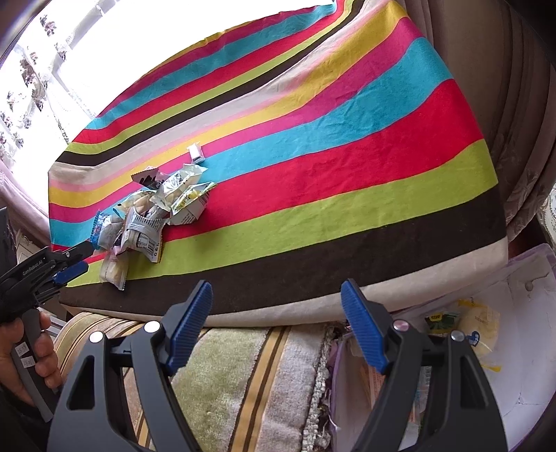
More than 9 cm between the camera and the spot at (x=350, y=274)? Yes or no? Answer: Yes
distance camera the spot at (x=340, y=317)
Tell me briefly. Answer: Close to 14.5 cm.
What's the as-the-crow-flies distance from the spot at (x=232, y=245) to the spot at (x=354, y=141)? Tell me briefly. Answer: 17.4 cm or so.
The spot at (x=373, y=217) or the spot at (x=150, y=171): which one is farther away from the camera? Tell me briefly. Answer: The spot at (x=150, y=171), by depth.
How far into the scene is the spot at (x=232, y=245), counting from the camera? Answer in a sentence. Answer: It's roughly 20.1 cm from the lens.
